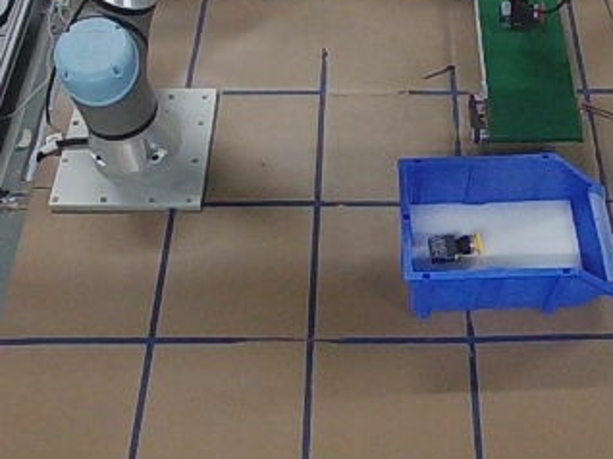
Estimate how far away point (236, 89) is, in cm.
130.3
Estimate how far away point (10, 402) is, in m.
1.018
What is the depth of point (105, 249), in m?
1.142
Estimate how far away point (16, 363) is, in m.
1.046
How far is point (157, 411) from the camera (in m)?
1.010
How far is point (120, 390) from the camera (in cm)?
102.6
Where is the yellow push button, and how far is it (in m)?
(442, 247), 1.073 m
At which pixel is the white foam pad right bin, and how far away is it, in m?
(517, 236), 1.112 m
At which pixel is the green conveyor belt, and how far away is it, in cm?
(529, 74), 123.3 cm
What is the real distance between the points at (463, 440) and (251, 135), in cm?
63.5
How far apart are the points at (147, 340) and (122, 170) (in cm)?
30.1
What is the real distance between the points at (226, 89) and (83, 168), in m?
0.286
